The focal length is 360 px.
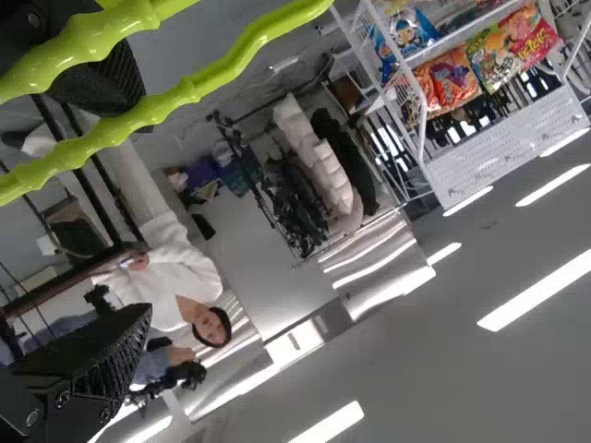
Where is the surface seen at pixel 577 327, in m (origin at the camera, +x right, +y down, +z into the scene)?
(1.862, 0.720, 2.363)

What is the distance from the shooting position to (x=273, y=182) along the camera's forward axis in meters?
3.156

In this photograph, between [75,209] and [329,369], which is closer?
[75,209]

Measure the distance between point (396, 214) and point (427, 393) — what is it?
174.0 cm

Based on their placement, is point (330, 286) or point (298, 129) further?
point (330, 286)

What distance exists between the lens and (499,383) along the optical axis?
2264 millimetres

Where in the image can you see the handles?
(213,81)

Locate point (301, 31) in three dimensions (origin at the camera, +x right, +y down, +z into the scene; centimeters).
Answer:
(5.0, -138.6, 268.2)

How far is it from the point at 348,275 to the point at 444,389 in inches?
57.65

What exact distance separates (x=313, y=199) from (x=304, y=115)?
2.457 feet

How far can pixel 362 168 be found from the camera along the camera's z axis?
10.497 ft

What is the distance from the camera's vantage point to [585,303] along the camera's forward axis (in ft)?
8.321

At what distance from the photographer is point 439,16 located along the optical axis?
1.556m

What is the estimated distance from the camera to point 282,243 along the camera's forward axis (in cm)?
472.2

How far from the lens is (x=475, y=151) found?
4.718ft

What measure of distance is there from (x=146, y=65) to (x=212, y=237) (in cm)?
288.9

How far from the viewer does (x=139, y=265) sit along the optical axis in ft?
5.939

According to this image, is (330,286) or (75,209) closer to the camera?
(75,209)
